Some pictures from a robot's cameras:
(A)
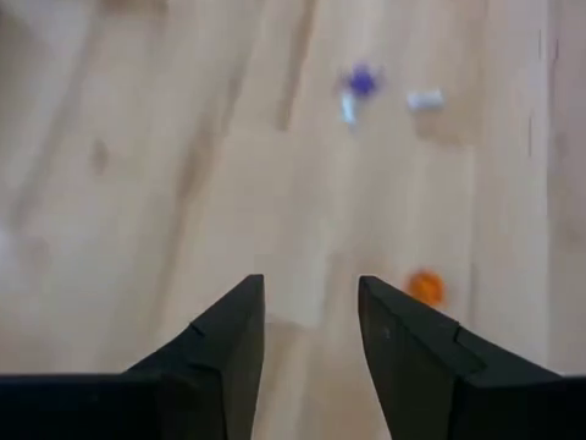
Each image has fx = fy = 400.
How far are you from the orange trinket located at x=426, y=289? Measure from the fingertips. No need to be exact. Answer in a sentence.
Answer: From the end effector fingertips to the orange trinket located at x=426, y=289 it is 6 inches.
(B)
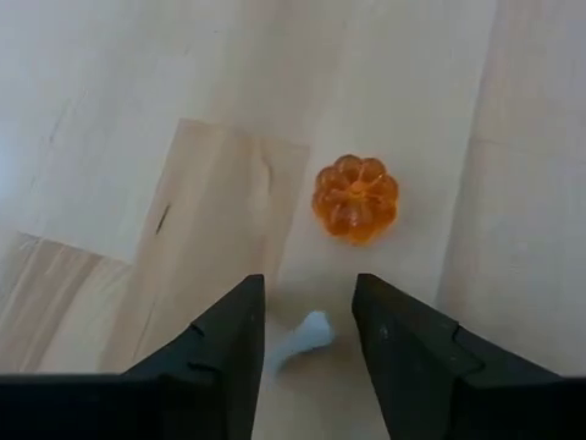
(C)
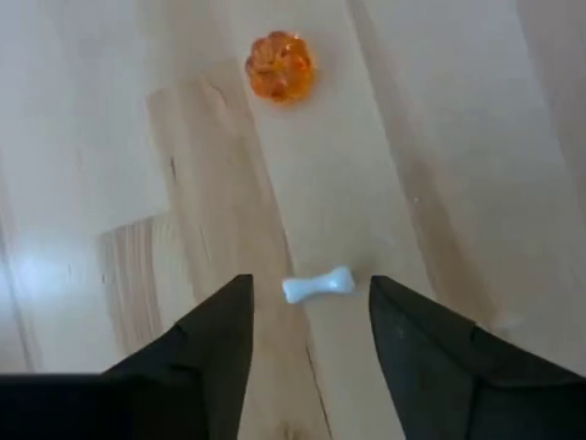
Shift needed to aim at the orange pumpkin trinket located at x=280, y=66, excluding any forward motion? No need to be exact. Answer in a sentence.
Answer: You point straight at the orange pumpkin trinket located at x=280, y=66 after moving 0 inches left and 2 inches up.
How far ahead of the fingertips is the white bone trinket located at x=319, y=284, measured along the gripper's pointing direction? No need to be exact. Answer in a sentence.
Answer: Looking down the gripper's axis, the fingertips are behind the white bone trinket located at x=319, y=284 by 1 inch.
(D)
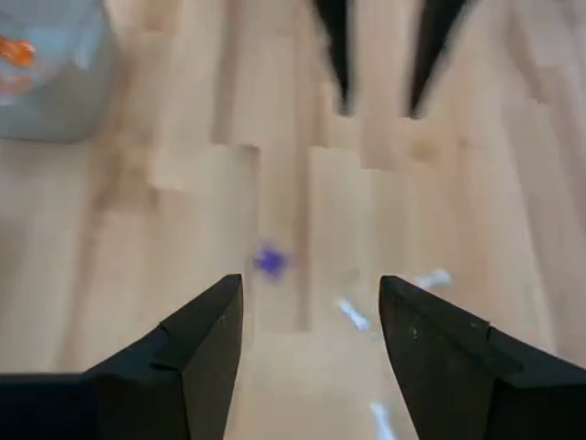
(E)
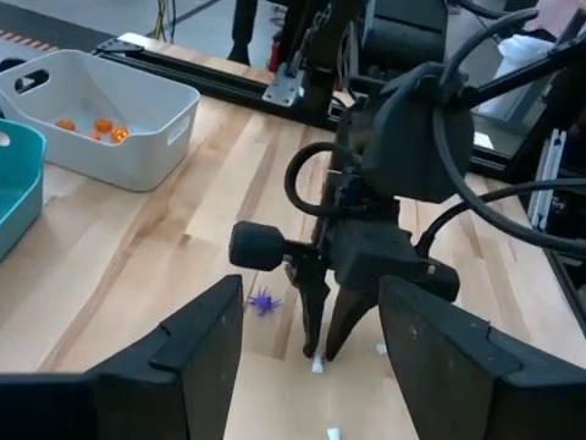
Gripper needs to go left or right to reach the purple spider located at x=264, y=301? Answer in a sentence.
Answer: Measured against the claw, the purple spider located at x=264, y=301 lies left.
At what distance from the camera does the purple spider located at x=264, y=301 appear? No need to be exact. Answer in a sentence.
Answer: The scene depth at the purple spider located at x=264, y=301 is 15 inches.
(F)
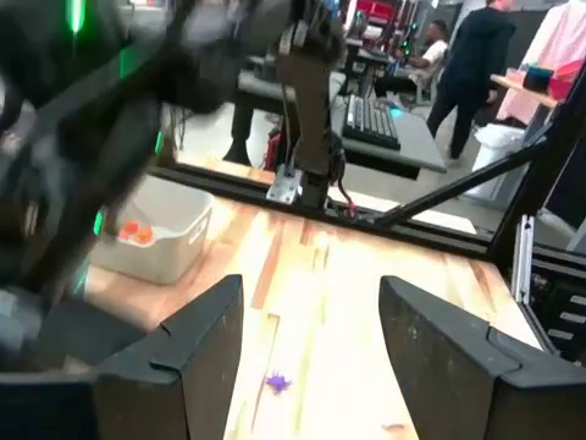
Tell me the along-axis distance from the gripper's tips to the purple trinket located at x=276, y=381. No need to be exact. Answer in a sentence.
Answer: In the pointing direction, the distance still to close between the jaws and the purple trinket located at x=276, y=381 is 9 inches.
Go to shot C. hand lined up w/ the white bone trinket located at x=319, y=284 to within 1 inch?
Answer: Yes.
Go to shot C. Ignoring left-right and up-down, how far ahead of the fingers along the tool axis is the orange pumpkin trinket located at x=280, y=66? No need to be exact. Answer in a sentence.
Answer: The forward offset of the orange pumpkin trinket located at x=280, y=66 from the gripper's fingertips along the gripper's pointing direction is 2 inches.
